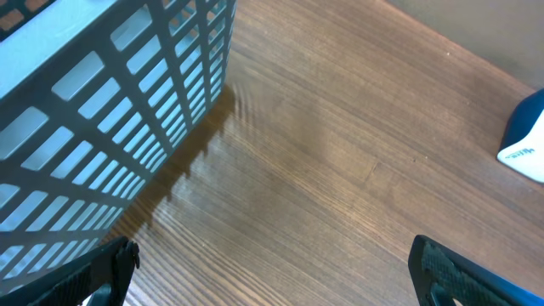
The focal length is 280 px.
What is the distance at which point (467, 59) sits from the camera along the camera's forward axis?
478 mm

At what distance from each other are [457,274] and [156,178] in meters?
0.345

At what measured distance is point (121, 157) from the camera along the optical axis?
0.711ft

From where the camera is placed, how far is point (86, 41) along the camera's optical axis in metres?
0.119

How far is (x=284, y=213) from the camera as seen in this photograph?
358mm

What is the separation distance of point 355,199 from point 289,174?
0.316ft

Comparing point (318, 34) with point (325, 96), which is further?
point (318, 34)

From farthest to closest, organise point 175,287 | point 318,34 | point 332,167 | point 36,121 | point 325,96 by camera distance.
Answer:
1. point 318,34
2. point 325,96
3. point 332,167
4. point 175,287
5. point 36,121

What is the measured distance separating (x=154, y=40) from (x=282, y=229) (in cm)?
26.3

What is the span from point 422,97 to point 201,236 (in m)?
0.396

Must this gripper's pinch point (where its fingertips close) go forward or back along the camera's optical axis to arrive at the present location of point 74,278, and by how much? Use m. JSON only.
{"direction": "back", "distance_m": 0.027}

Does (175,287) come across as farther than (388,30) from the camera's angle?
No

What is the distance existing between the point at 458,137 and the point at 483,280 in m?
0.437

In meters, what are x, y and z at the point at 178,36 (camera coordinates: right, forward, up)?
(-0.062, 0.181, 0.077)

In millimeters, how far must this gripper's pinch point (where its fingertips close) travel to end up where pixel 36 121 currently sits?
119

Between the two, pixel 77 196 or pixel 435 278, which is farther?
pixel 77 196

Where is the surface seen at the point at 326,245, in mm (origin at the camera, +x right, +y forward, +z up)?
(69, 351, -117)

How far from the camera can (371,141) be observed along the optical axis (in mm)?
405

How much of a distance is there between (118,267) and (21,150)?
85 mm

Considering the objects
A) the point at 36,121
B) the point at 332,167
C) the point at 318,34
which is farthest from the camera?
the point at 318,34

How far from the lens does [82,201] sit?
20.2 centimetres

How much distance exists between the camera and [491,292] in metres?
0.060

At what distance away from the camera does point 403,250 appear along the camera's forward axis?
1.180ft

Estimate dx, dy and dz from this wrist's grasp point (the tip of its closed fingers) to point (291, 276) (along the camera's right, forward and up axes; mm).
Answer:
(24, 239, -116)

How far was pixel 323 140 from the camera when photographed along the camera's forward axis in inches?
15.62

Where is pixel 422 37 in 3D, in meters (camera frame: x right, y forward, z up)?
(0.265, 0.481, 0.204)

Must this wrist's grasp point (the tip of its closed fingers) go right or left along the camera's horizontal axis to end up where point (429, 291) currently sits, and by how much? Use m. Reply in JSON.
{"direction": "right", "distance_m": 0.049}
